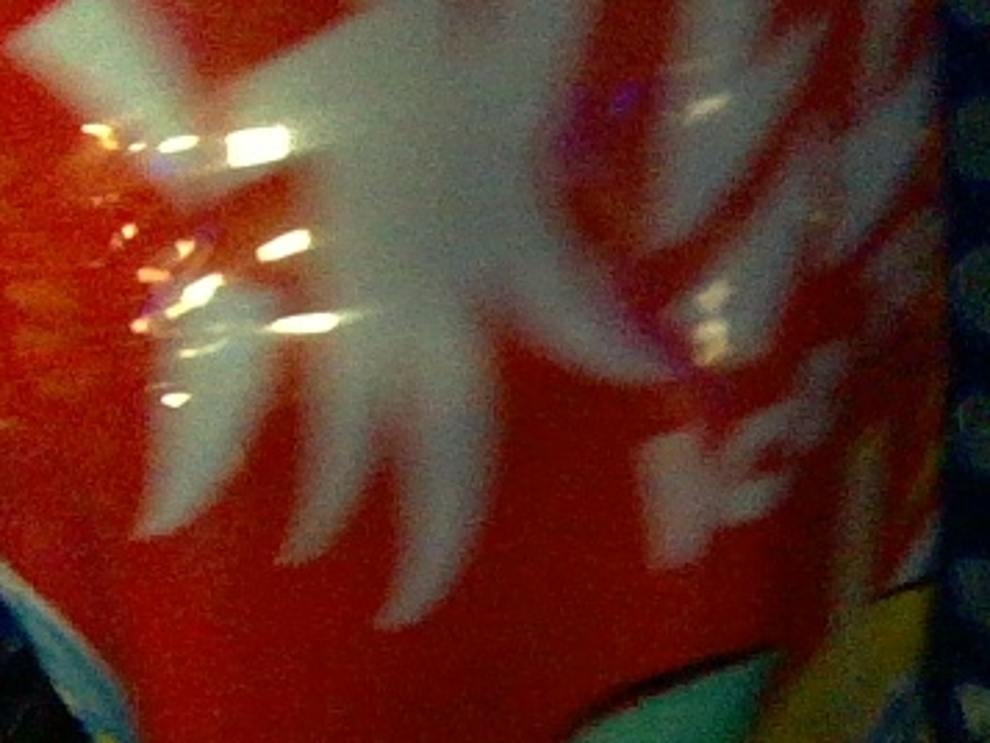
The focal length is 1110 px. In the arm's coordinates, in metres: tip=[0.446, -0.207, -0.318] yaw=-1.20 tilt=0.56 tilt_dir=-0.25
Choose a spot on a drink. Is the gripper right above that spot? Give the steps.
Drink: at (406, 275)
Where the gripper would land: (547, 646)
Offset right in the image: about -0.023 m
Offset up in the image: about 0.032 m
Image right, in the arm's axes = (cos(yaw), sin(yaw)) = (cos(-1.20), sin(-1.20)) = (0.362, -0.932)
Image up, in the arm's axes = (-sin(yaw), cos(yaw)) = (0.932, 0.362)
Move = offset right * image right + offset up * image up = -0.023 * (0.362, -0.932) + 0.032 * (0.932, 0.362) = (0.021, 0.033) m
Target = tip + move = (0.446, -0.207) + (0.021, 0.033) = (0.467, -0.174) m
Length of the move = sqrt(0.021^2 + 0.033^2) = 0.039 m
Lined up (within 0.02 m)? 0.039 >= 0.02, so no
